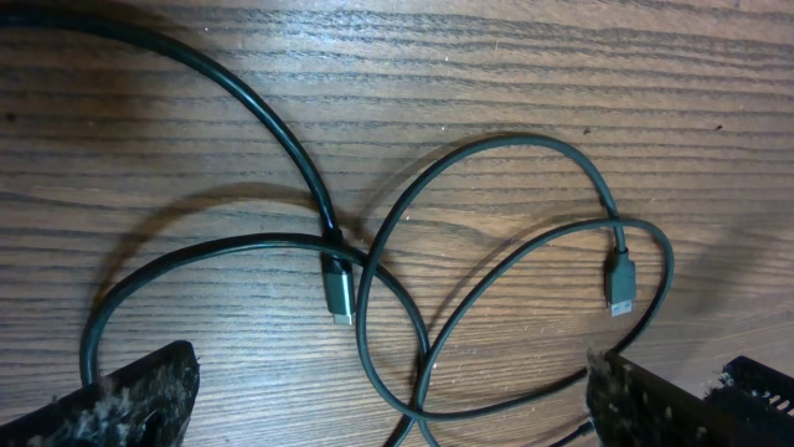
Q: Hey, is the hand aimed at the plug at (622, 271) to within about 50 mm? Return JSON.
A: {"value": false}
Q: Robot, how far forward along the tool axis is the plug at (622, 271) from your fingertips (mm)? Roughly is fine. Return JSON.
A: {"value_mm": 105}
